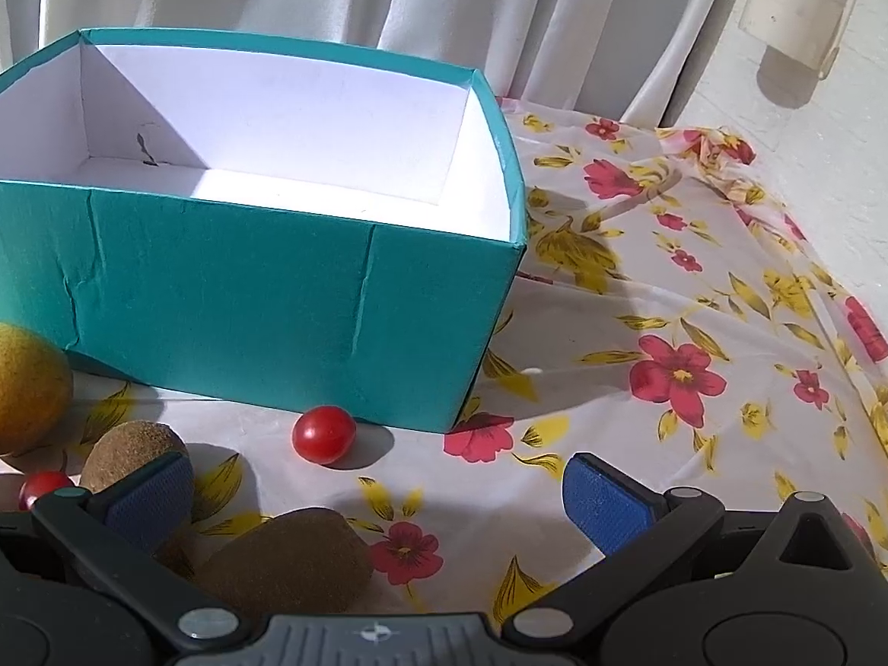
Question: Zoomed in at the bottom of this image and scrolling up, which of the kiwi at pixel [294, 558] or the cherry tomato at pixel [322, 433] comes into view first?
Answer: The kiwi.

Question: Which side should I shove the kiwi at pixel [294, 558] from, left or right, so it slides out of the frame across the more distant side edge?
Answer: Left.

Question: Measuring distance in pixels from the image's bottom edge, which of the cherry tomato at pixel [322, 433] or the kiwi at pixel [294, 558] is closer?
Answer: The kiwi.

